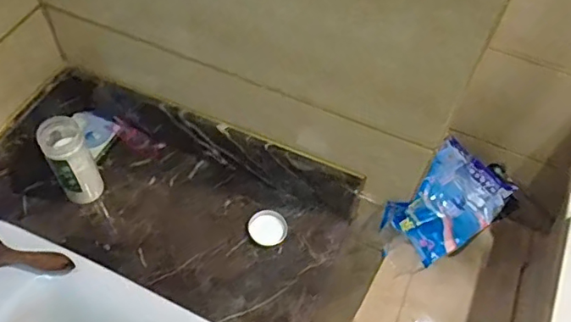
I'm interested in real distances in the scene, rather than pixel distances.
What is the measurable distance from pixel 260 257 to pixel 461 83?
0.387m

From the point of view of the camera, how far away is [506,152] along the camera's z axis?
1.342m

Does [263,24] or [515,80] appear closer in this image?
[263,24]

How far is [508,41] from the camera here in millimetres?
1133

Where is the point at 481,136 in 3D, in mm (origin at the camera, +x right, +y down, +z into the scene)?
(494, -63, 1342)

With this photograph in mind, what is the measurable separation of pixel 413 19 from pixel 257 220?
15.49 inches

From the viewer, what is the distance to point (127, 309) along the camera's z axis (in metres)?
0.657

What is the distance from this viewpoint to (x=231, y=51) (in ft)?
2.228

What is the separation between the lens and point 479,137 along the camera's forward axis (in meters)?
1.348

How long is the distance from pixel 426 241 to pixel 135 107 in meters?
0.512

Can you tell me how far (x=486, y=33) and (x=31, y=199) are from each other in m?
0.698

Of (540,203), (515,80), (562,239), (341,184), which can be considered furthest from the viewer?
(540,203)

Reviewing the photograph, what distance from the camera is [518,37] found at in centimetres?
111.7

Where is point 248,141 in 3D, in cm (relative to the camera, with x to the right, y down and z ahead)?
(-5.5, -3.0, 79.4)

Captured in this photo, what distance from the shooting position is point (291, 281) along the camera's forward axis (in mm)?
762

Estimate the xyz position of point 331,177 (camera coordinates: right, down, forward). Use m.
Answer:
(0.068, 0.024, 0.784)

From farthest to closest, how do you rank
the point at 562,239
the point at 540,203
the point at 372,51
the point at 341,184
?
the point at 540,203, the point at 562,239, the point at 341,184, the point at 372,51

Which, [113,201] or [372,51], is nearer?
[372,51]

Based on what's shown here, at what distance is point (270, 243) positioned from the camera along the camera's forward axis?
0.795m

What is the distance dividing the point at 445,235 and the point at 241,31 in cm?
43.0

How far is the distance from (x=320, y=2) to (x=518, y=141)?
0.920 m

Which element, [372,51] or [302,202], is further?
[302,202]

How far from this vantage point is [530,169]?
53.03 inches
